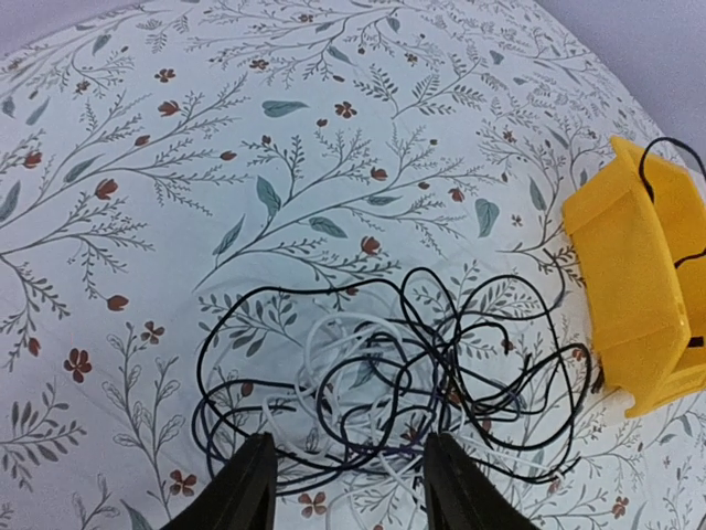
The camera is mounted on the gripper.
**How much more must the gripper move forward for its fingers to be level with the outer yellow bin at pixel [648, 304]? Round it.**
8 centimeters

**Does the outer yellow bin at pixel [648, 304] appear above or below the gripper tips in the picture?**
above

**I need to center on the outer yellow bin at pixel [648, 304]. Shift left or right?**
right

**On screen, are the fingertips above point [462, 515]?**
yes

